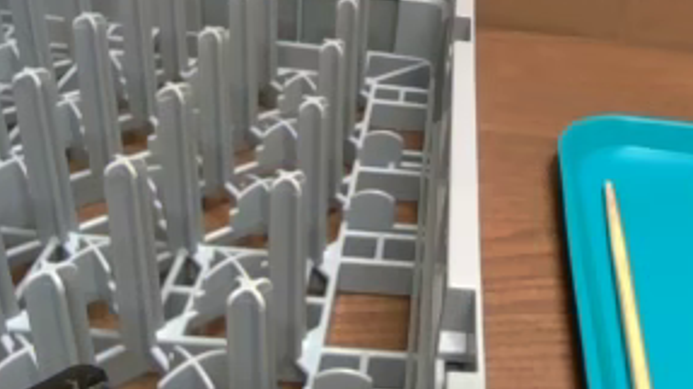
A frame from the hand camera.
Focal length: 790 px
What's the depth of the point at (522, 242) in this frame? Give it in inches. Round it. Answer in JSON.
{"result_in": 15}

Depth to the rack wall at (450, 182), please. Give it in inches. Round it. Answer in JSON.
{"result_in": 10}

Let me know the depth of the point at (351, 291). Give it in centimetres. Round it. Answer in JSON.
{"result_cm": 34}

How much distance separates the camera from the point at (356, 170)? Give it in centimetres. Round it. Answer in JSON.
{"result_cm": 39}

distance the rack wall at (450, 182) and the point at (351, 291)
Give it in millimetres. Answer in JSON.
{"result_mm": 111}

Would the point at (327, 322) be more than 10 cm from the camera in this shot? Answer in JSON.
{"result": true}

